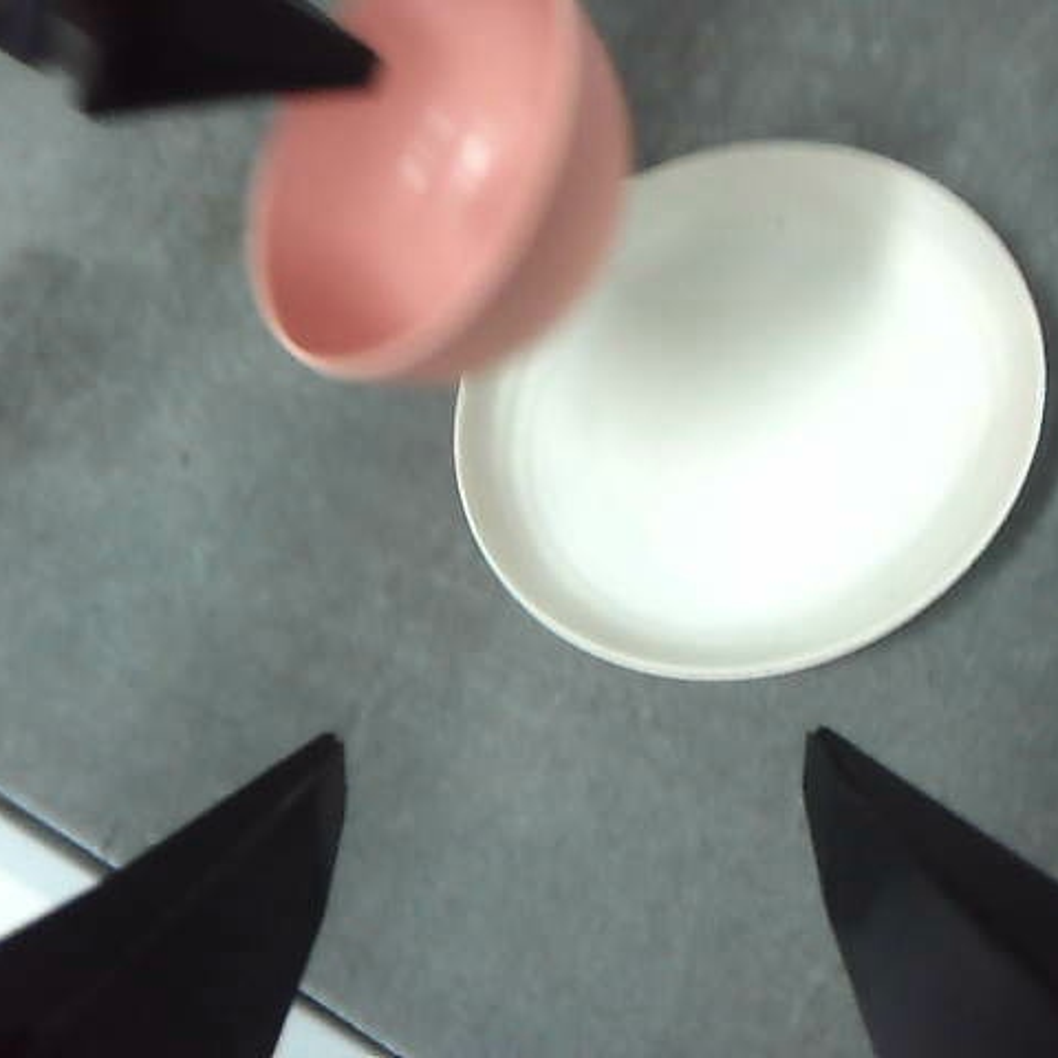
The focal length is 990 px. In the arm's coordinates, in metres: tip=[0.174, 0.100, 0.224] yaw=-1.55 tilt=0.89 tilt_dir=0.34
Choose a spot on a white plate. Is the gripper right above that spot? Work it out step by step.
White plate: at (768, 441)
Going straight down, the gripper lands at: (815, 916)
Gap right in the image ≈ 0.000 m
Gap up in the image ≈ 0.156 m
Image right, in the arm's axes = (cos(yaw), sin(yaw)) = (cos(-1.55), sin(-1.55)) = (0.021, -1.000)
Image up, in the arm's axes = (-sin(yaw), cos(yaw)) = (1.000, 0.021)
Move = gap right × image right + gap up × image up = 0.000 × (0.021, -1.000) + 0.156 × (1.000, 0.021) = (0.156, 0.003) m
Goal = tip + move = (0.174, 0.100) + (0.156, 0.003) = (0.330, 0.103) m
Distance to move = √(0.156² + 0.003²) = 0.156 m
Lined up (within 0.02 m)? 0.156 ≥ 0.02, so no
